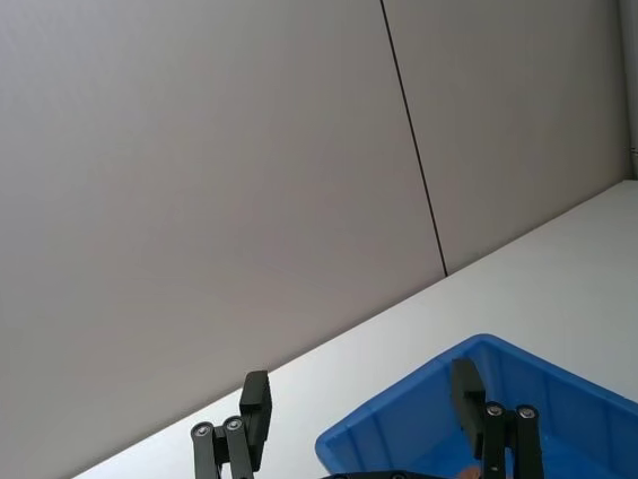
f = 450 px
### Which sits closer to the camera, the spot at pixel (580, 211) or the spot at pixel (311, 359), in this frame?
spot at pixel (311, 359)

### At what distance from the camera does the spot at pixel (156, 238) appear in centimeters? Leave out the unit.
46.0

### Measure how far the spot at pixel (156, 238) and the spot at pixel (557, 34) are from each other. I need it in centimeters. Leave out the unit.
63.1

